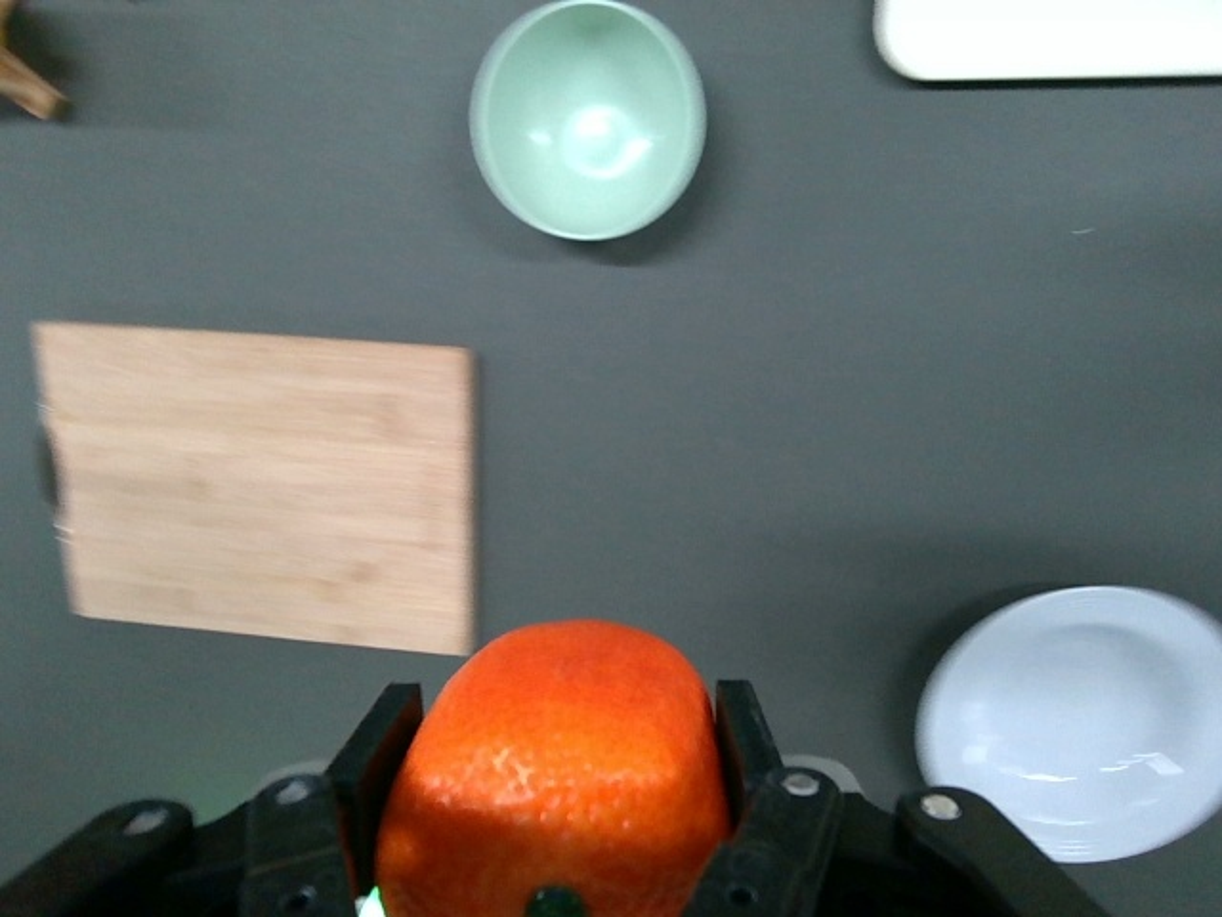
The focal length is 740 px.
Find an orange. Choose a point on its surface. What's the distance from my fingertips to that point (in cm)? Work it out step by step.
Where the fingertips would meet: pixel (570, 746), depth ≈ 16.4 cm
Orange: pixel (562, 765), depth ≈ 11.9 cm
Ahead = object depth - fingertip depth = 11.9 - 16.4 = -4.5 cm
Right of the fingertips ≈ 0.2 cm
Down from the fingertips ≈ -1.4 cm
Straight-line distance = sqrt(ahead^2 + right^2 + down^2) = sqrt((-4.5)^2 + 0.2^2 + (-1.4)^2) = 4.7 cm
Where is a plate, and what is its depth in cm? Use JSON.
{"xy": [1072, 707], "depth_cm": 54.3}
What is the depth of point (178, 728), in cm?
63.8
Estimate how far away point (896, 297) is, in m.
0.500
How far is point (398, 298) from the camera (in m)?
0.532
